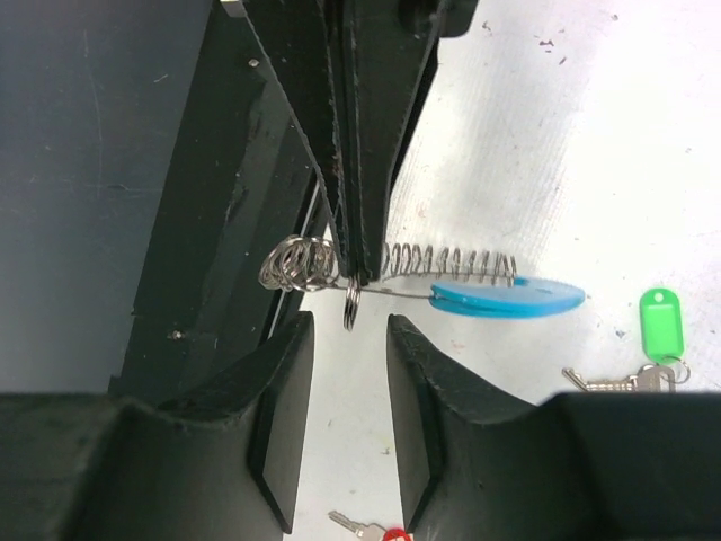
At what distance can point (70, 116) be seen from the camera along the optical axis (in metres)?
0.425

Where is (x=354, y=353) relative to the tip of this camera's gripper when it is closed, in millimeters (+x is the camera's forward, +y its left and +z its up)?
(202, 0, -48)

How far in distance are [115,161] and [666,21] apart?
44.5cm

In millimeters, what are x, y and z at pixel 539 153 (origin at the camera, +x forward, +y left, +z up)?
(303, -124, 79)

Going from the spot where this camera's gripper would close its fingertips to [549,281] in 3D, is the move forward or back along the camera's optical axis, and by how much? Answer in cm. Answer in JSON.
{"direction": "forward", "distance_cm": 15.3}

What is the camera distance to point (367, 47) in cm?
9.2

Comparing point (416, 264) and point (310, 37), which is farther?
point (416, 264)

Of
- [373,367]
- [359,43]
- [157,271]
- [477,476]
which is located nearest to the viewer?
[477,476]

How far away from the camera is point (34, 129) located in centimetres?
44.0

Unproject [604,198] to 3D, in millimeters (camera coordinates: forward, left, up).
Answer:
(292, -163, 46)

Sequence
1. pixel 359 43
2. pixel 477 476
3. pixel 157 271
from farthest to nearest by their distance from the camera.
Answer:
pixel 157 271, pixel 359 43, pixel 477 476

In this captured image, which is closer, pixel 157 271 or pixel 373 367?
pixel 373 367

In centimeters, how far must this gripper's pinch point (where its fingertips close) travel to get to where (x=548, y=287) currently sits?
19.7

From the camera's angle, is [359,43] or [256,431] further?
[359,43]

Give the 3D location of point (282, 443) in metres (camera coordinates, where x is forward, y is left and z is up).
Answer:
(0.091, 0.016, -0.036)

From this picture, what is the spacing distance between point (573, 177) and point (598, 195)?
2.0cm

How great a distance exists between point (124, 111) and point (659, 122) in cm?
43.0

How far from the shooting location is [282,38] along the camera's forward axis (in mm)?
93

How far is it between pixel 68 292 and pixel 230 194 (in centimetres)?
21.0

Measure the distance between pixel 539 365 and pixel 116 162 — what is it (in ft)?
1.320

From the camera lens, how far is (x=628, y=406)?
0.033 meters

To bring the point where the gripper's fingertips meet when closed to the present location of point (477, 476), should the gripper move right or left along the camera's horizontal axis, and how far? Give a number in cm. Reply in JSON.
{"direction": "right", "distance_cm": 1.8}

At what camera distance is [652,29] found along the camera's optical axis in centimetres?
27.8

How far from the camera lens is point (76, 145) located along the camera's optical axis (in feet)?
1.393

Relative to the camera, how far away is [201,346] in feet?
1.293

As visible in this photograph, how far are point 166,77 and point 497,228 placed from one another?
12.28 inches

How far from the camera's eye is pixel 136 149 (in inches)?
15.86
